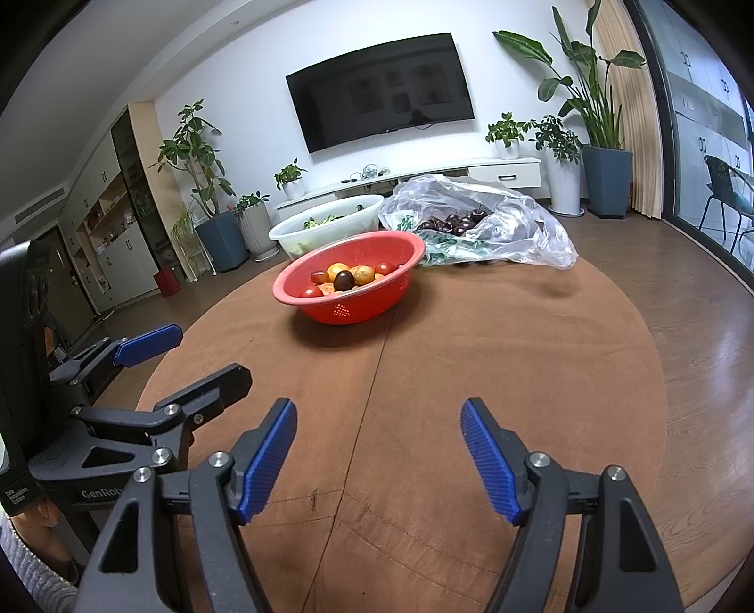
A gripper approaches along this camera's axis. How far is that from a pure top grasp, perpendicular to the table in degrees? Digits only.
60
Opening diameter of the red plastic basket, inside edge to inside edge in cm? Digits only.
18
